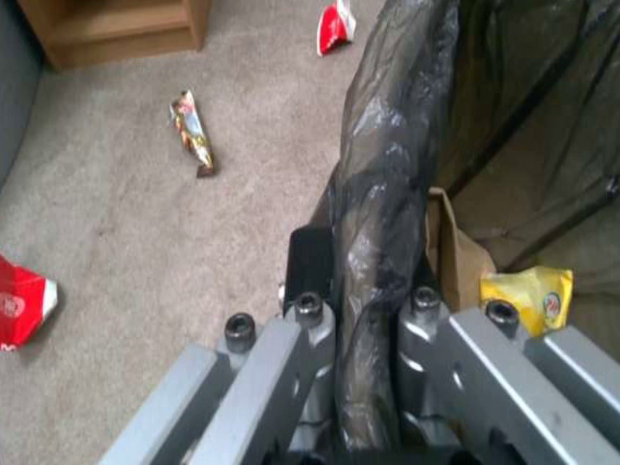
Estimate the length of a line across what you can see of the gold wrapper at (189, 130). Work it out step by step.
True size ~ 17.5 cm
Edge pixels: (178, 97), (205, 175)
Apparent size = sqrt((205 - 178)**2 + (175 - 97)**2) = 83 px
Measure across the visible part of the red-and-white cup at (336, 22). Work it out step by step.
True size ~ 9.7 cm
Edge pixels: (319, 22), (357, 24)
Apparent size = sqrt((357 - 319)**2 + (24 - 22)**2) = 38 px
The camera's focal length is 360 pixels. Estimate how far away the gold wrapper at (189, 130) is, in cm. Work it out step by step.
Depth = focal length * true size / apparent size = 360 * 17.5 / 83 = 75.9 cm
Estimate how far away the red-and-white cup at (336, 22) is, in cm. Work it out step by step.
Depth = focal length * true size / apparent size = 360 * 9.7 / 38 = 91.9 cm
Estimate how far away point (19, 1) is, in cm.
83.2
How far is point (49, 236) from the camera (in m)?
0.67
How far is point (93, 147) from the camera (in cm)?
78.4
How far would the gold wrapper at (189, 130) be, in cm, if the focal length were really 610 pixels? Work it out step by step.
Depth = focal length * true size / apparent size = 610 * 17.5 / 83 = 128.6 cm
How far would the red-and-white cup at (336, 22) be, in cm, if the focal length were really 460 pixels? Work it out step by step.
Depth = focal length * true size / apparent size = 460 * 9.7 / 38 = 117.4 cm
